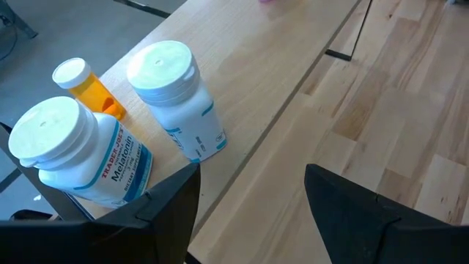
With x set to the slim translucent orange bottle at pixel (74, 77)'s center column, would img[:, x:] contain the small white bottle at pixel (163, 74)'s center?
Yes
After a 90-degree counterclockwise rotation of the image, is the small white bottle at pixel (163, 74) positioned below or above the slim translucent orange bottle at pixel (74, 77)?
Above
